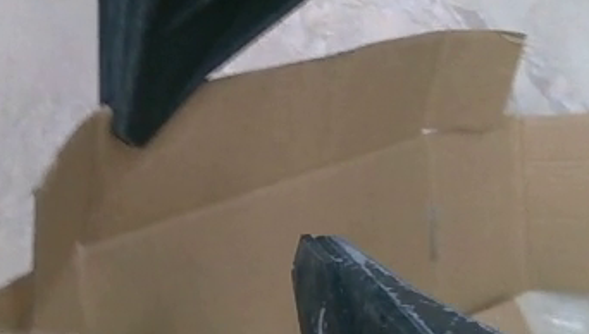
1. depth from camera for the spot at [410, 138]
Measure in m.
0.325
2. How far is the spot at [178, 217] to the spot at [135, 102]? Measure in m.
0.055
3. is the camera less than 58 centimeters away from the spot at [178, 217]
Yes.
